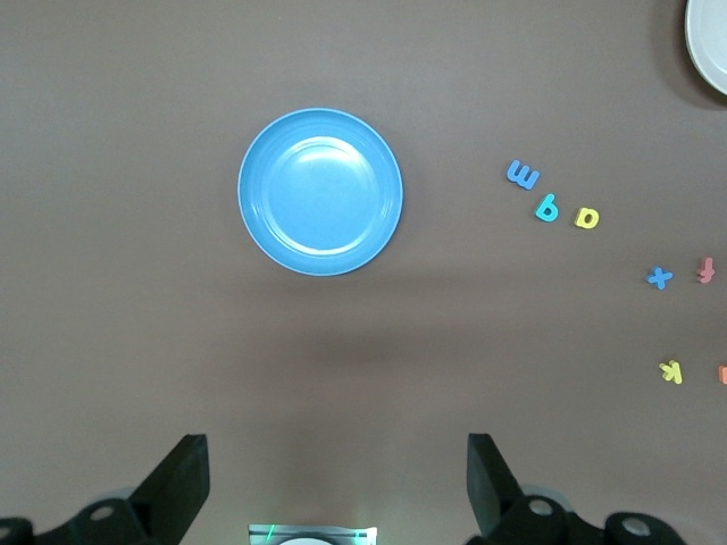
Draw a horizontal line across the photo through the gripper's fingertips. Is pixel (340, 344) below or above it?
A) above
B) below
A

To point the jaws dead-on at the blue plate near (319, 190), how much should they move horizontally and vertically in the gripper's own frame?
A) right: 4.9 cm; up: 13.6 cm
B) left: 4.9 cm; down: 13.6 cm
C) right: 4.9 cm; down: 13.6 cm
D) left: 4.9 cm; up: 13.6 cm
D

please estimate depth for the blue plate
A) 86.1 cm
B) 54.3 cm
B

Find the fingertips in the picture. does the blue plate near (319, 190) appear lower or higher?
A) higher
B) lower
A

